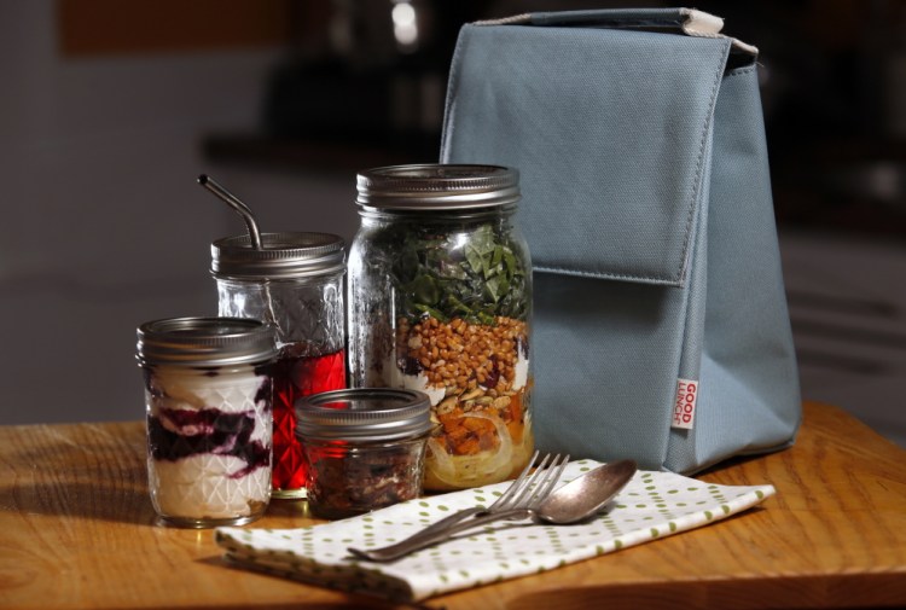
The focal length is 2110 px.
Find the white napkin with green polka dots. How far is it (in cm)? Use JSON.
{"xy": [486, 542], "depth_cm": 105.2}
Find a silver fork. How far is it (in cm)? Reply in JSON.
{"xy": [478, 515], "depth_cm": 107.7}
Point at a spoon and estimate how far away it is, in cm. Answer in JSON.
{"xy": [544, 511], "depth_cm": 109.1}
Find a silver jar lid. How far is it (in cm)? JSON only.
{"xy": [437, 187], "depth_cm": 112.0}
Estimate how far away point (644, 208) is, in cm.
119.6
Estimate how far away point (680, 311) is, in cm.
119.1
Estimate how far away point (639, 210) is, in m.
1.197
